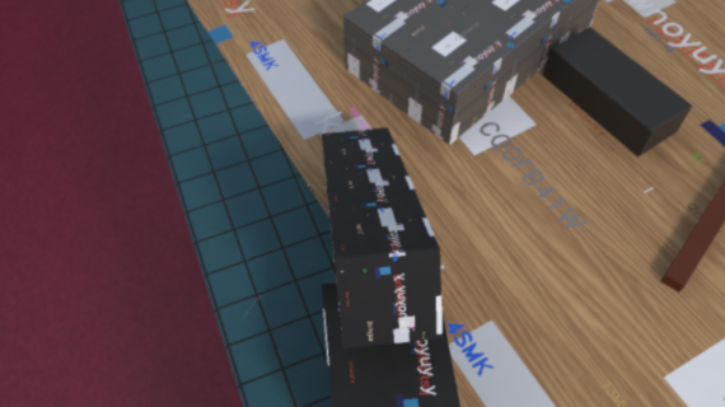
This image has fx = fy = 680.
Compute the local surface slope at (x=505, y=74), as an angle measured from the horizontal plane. 90°.
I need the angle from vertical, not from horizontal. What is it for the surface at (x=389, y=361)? 90°.
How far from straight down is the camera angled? 33°.
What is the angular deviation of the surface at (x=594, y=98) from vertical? 0°.
